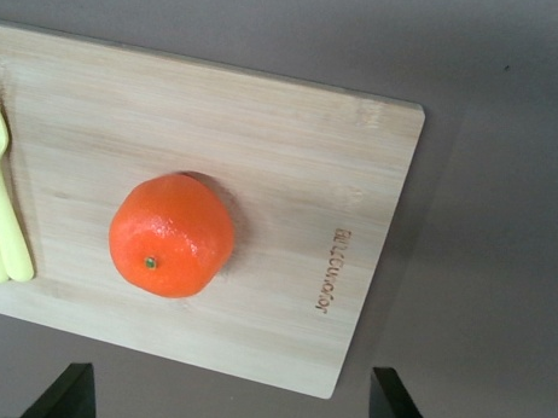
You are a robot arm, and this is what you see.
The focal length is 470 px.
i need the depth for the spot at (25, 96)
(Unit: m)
0.293 meters

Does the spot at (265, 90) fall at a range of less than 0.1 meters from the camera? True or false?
false

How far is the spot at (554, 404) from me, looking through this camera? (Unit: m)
0.360 meters

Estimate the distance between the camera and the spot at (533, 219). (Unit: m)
0.297 meters

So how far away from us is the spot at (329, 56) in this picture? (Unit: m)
0.271 meters

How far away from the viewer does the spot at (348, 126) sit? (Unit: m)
0.274 meters

